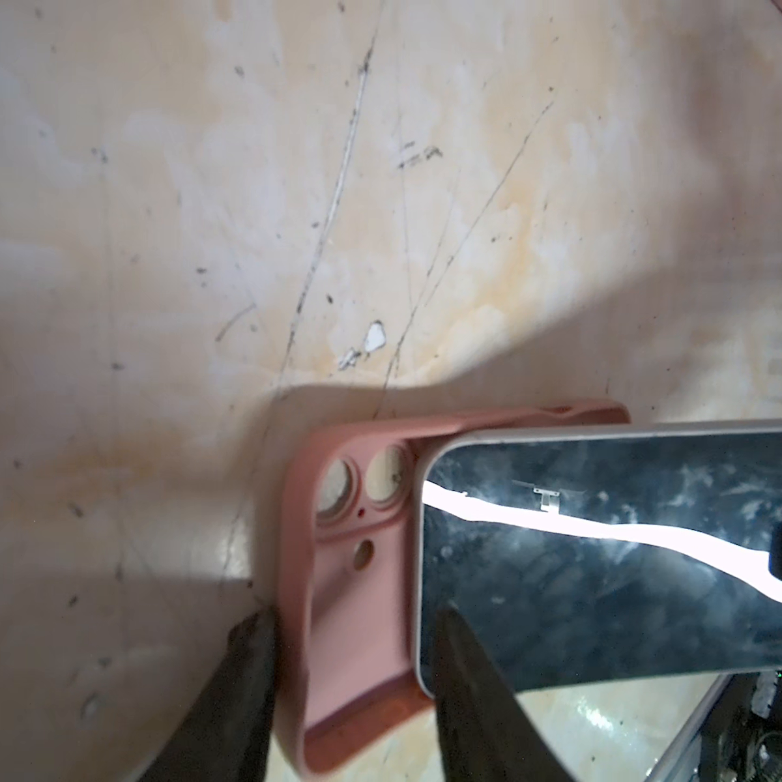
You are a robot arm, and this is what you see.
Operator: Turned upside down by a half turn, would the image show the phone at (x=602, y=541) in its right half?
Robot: no
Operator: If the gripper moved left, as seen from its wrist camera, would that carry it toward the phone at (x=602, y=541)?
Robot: no
